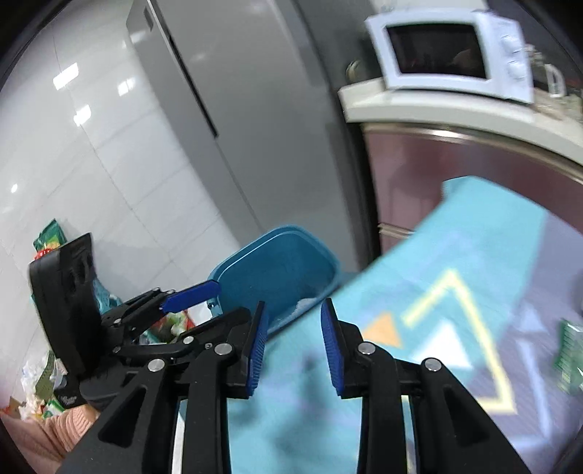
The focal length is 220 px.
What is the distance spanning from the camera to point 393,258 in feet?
0.67

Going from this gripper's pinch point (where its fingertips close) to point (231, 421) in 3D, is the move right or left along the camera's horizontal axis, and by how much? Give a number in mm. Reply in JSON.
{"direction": "left", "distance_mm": 52}

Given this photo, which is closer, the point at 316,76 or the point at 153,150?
the point at 316,76

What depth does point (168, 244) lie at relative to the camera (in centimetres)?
115.1

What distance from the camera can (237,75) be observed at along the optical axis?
1.484ft

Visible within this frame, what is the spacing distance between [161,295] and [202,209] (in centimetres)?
117.4

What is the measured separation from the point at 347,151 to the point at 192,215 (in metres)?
1.00

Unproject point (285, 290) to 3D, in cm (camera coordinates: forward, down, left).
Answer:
(47.7, 8.5, 1.6)

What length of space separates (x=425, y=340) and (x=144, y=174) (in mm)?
1278

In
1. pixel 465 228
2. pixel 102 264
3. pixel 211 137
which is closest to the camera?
pixel 465 228

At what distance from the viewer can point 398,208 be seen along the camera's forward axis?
0.56 metres

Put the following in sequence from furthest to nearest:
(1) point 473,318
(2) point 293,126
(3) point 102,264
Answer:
(3) point 102,264 → (2) point 293,126 → (1) point 473,318

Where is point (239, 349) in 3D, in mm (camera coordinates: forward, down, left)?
(82, 39, 21)

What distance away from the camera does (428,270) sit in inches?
7.06

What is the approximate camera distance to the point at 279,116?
49.2 centimetres

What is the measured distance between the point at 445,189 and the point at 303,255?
284 millimetres

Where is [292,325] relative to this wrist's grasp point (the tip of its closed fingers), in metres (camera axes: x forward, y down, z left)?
(0.066, 0.031, 0.002)

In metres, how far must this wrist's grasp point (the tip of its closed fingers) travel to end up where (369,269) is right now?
0.11

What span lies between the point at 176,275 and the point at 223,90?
107.4cm

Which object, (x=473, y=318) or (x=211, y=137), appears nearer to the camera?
(x=473, y=318)

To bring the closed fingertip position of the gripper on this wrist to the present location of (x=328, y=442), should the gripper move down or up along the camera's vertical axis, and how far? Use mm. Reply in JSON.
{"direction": "down", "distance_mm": 94}

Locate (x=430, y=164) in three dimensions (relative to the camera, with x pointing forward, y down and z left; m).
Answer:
(0.408, -0.195, -0.310)

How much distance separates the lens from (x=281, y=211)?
81.8 cm

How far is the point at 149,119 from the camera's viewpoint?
0.83m

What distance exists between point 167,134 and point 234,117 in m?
0.63

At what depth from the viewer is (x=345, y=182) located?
0.55 m

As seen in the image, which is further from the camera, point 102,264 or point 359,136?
point 102,264
